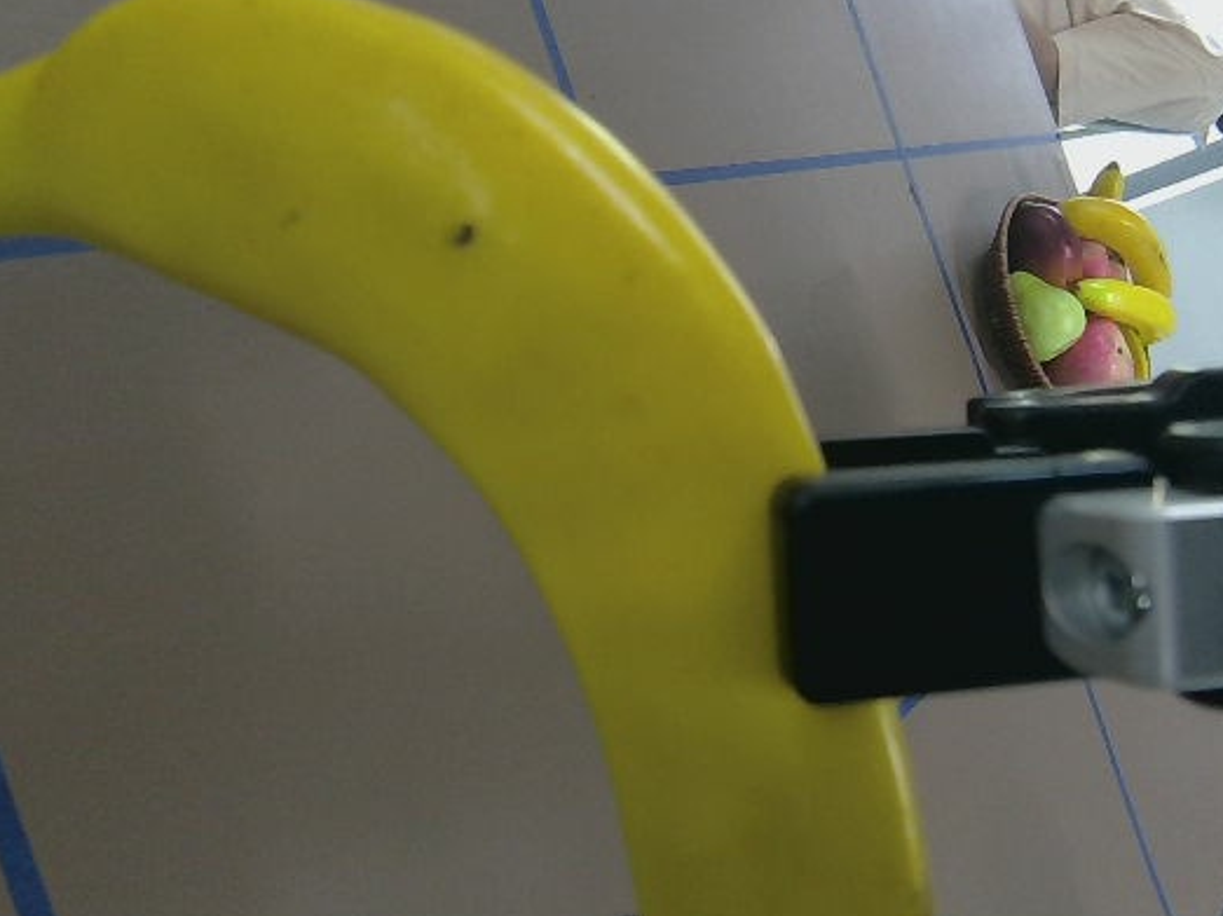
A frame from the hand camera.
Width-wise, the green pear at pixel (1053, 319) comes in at 5.3 cm.
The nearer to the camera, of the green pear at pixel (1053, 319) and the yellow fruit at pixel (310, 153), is the yellow fruit.
